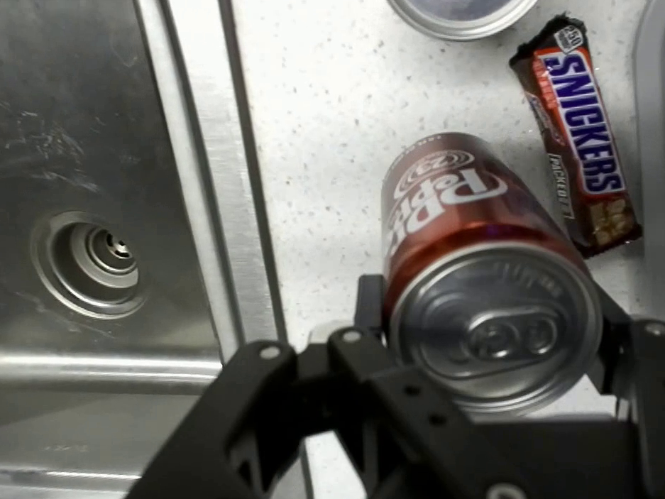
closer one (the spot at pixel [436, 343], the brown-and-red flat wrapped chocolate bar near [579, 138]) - the spot at pixel [436, 343]
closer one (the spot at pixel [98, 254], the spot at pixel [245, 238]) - the spot at pixel [245, 238]
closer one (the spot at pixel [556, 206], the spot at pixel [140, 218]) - the spot at pixel [556, 206]
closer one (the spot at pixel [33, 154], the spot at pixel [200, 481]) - the spot at pixel [200, 481]
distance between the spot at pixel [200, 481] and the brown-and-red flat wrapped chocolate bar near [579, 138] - 22.6 cm
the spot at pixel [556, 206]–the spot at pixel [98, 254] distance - 46.1 cm
